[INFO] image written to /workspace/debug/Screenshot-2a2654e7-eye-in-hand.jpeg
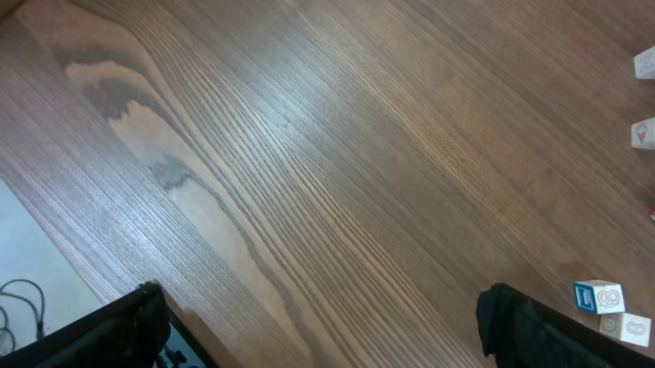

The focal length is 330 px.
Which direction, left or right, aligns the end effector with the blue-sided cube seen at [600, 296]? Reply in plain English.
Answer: I'd say right.
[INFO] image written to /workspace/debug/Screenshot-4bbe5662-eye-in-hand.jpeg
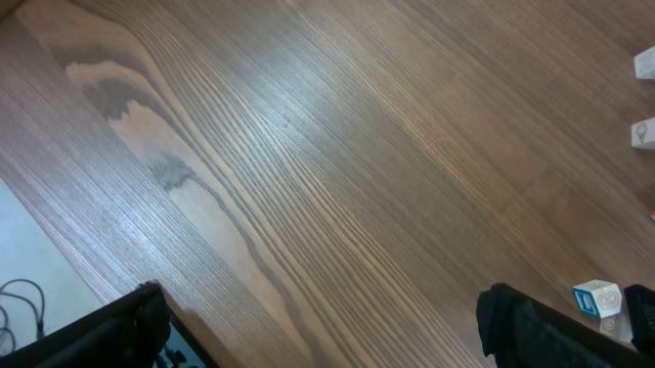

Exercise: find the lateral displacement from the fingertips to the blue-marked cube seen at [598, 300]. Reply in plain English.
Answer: Estimate: 29.3 centimeters right.
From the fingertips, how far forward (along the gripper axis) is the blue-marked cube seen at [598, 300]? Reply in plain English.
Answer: 19.6 centimeters from the fingertips.
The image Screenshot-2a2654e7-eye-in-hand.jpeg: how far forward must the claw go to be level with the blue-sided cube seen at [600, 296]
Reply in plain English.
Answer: 19.8 centimeters from the fingertips.
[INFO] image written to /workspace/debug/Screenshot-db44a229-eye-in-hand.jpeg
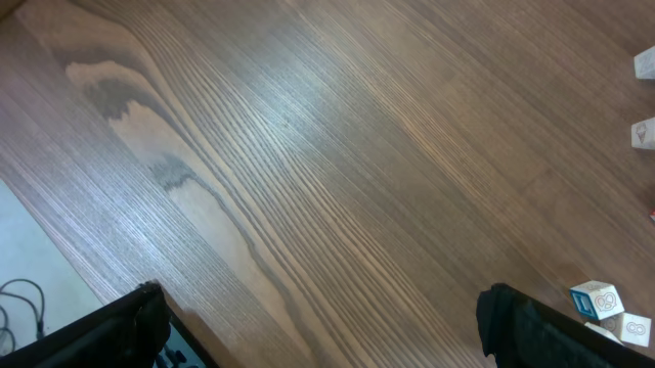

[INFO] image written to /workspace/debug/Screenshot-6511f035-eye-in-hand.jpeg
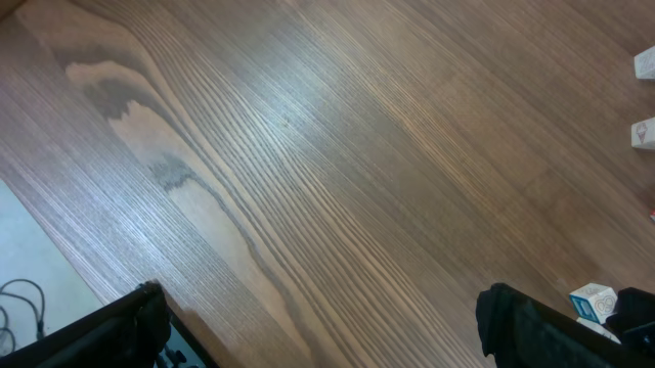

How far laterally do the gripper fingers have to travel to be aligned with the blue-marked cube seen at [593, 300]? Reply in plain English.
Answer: It comes to 28.7 centimeters right.
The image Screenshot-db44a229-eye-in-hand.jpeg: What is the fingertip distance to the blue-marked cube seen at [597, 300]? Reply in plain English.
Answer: Around 40.4 centimeters to the blue-marked cube seen at [597, 300].
